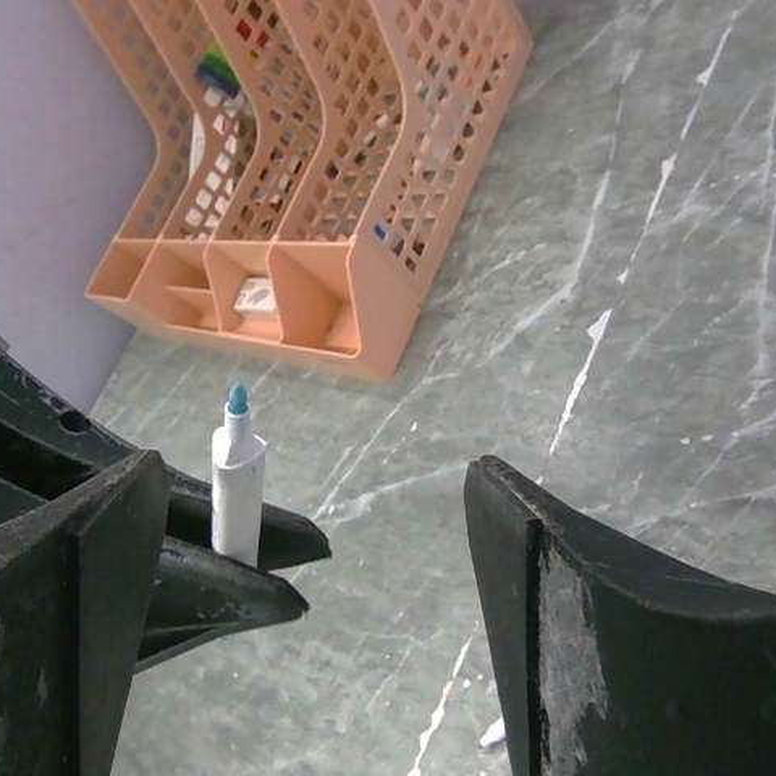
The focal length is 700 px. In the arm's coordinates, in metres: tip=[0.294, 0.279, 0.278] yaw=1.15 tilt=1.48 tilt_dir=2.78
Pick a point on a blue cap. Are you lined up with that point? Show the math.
Blue cap: pixel (236, 408)
Spot straight below the gripper: (658, 683)
Error right in the picture ≈ -0.013 m
Error up in the picture ≈ 0.015 m
Picture right, in the arm's axes = (cos(yaw), sin(yaw)) = (cos(1.15), sin(1.15)) = (0.408, 0.913)
Picture up, in the arm's axes = (-sin(yaw), cos(yaw)) = (-0.913, 0.408)
Move = error right × picture right + error up × picture up = -0.013 × (0.408, 0.913) + 0.015 × (-0.913, 0.408) = (-0.019, -0.006) m
New position = tip + move = (0.294, 0.279) + (-0.019, -0.006) = (0.275, 0.273) m
Distance to move = √((-0.019)² + (-0.006)²) = 0.01992 m
Lined up (within 0.02 m)? 0.01992 < 0.02, so yes
